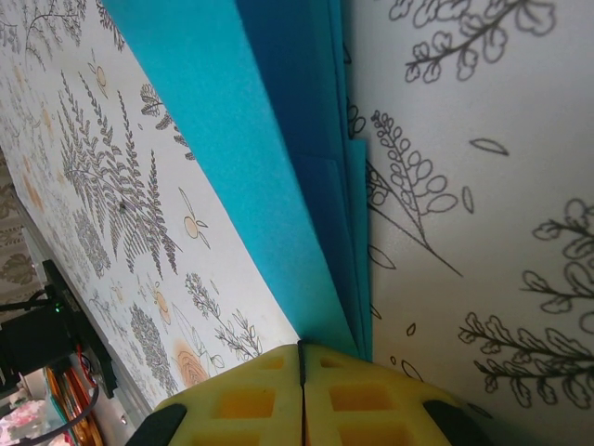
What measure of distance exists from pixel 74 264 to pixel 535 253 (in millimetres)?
370

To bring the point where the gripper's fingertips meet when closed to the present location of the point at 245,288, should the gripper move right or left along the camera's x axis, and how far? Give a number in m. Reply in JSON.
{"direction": "left", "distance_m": 0.017}

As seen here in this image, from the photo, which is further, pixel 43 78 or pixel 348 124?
pixel 43 78

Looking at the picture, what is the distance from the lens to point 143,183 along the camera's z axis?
0.143 meters

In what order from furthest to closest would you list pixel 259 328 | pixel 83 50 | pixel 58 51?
1. pixel 58 51
2. pixel 83 50
3. pixel 259 328

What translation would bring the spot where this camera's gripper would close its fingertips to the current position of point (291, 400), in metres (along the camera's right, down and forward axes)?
(-0.003, -0.004, -0.030)

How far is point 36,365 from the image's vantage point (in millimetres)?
381

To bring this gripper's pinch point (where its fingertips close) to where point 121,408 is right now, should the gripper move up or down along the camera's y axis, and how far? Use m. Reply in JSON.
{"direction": "down", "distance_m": 0.165}

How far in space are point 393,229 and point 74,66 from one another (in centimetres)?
16.8

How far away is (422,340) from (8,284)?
806 millimetres

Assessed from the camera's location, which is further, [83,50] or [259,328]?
[83,50]

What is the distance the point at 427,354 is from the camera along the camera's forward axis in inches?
2.59

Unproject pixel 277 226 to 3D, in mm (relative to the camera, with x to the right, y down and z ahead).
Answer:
(-4, 1, 71)

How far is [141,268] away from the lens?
179mm

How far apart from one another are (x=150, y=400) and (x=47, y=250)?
0.297 m

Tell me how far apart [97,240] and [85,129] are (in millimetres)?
82

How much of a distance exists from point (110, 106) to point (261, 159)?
4.38 inches

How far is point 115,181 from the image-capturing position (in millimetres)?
167

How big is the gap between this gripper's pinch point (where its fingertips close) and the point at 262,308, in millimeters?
20

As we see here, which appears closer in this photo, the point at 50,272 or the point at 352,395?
the point at 352,395

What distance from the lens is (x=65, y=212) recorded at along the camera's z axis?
285 millimetres

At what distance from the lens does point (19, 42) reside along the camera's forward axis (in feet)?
0.727

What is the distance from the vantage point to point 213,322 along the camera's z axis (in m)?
0.133

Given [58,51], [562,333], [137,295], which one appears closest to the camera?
[562,333]

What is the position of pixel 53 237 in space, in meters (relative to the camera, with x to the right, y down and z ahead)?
(-0.264, 0.016, 0.384)

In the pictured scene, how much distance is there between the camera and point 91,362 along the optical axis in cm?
38.3

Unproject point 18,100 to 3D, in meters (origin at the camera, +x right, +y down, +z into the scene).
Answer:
(-0.227, -0.098, 0.289)
